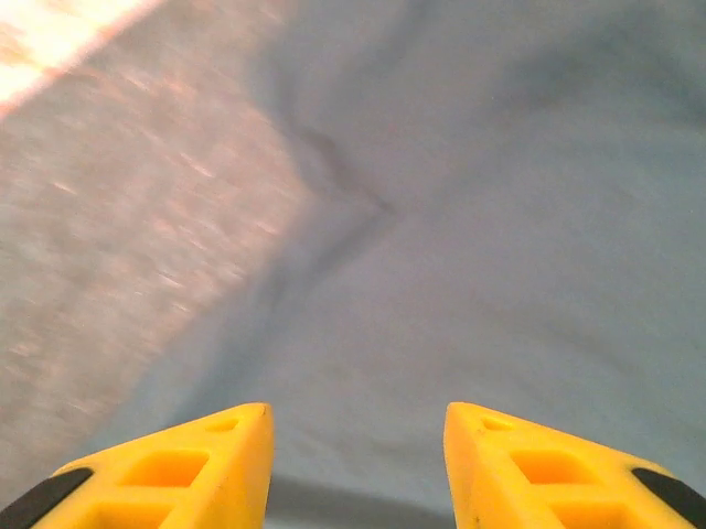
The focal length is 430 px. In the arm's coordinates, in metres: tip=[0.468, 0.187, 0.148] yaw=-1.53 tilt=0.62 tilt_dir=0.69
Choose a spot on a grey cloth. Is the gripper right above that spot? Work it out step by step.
Grey cloth: pixel (496, 248)
Where the gripper would land: (464, 336)
Gap right in the picture ≈ 0.016 m
Gap up in the picture ≈ 0.044 m
Picture right, in the arm's axes = (cos(yaw), sin(yaw)) = (cos(-1.53), sin(-1.53)) = (0.041, -0.999)
Picture up, in the arm's axes = (-sin(yaw), cos(yaw)) = (0.999, 0.041)
Move = gap right · picture right + gap up · picture up = 0.016 · (0.041, -0.999) + 0.044 · (0.999, 0.041) = (0.045, -0.014) m
Target = tip + move = (0.468, 0.187) + (0.045, -0.014) = (0.513, 0.173) m
Distance to move = √(0.045² + (-0.014)²) = 0.047 m
Lined up (within 0.02 m)? 0.047 ≥ 0.02, so no
